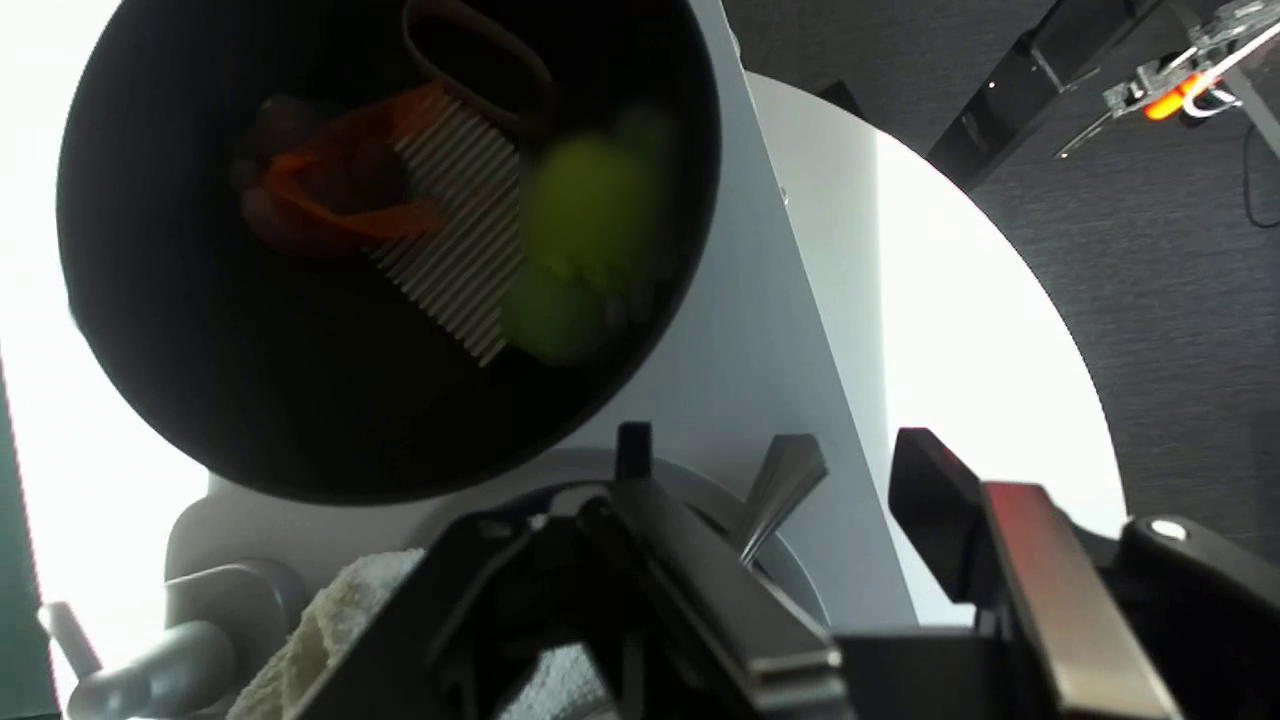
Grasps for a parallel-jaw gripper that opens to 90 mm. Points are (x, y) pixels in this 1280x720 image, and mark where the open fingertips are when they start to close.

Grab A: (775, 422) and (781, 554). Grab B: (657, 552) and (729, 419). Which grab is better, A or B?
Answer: B

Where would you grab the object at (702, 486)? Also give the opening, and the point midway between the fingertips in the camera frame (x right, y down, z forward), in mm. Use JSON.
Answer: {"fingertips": [[730, 442], [827, 534]], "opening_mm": 44, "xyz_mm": [45, 42, 247]}

